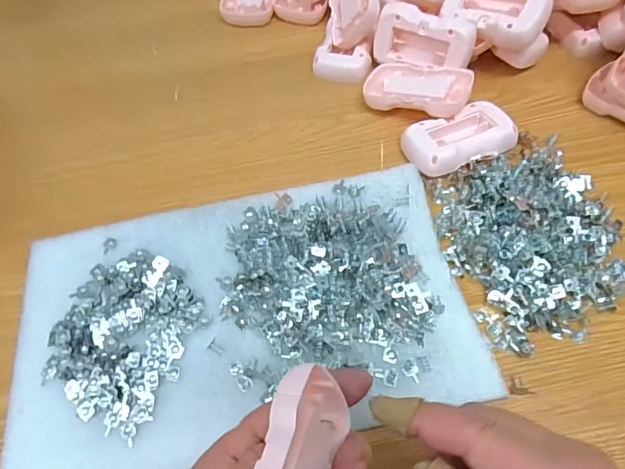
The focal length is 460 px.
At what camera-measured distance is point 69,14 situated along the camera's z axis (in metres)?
0.53

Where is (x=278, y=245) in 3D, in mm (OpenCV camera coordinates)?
(-24, 8, 331)

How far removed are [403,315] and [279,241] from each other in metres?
0.10

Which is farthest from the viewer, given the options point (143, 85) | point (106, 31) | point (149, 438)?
point (106, 31)

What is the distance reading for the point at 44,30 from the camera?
20.46 inches

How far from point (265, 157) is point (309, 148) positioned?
0.04m

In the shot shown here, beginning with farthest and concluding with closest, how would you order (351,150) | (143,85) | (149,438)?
(143,85) > (351,150) > (149,438)

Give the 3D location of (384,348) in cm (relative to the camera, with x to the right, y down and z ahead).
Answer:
(4.7, 7.4, 29.9)

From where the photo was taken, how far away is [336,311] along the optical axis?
30.8 cm

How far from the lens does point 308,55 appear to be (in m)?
0.47

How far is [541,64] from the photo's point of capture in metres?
0.44

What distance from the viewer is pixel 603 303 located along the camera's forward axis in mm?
316

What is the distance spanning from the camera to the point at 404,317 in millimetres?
304

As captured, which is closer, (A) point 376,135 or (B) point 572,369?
(B) point 572,369

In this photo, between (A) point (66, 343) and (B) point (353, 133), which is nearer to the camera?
(A) point (66, 343)

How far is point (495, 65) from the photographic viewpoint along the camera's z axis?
441mm

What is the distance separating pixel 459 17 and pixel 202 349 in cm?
34.7

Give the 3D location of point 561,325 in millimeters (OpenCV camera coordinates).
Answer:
(167, 61, 310)

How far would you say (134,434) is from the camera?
0.28 m

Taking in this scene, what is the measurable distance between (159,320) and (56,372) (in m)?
0.07

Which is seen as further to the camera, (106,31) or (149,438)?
(106,31)

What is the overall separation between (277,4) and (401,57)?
15.6 centimetres

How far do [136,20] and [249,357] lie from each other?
415 mm
